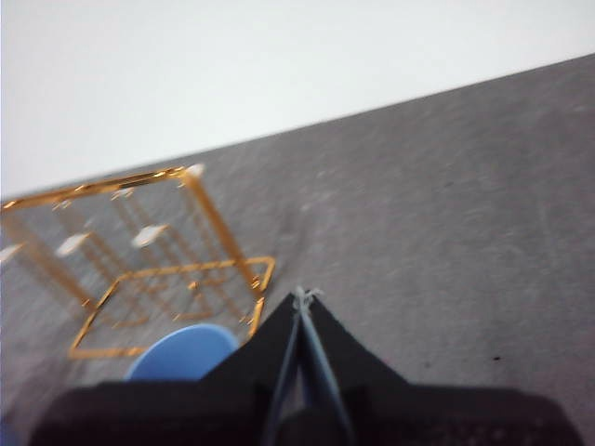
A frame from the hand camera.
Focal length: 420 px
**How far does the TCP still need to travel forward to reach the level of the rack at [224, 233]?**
10.1 inches

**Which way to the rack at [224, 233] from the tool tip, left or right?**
left

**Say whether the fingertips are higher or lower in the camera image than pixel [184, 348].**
higher

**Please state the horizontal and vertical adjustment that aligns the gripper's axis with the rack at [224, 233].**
left by 3.0 inches and down by 3.3 inches

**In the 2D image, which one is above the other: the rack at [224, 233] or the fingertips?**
the rack at [224, 233]

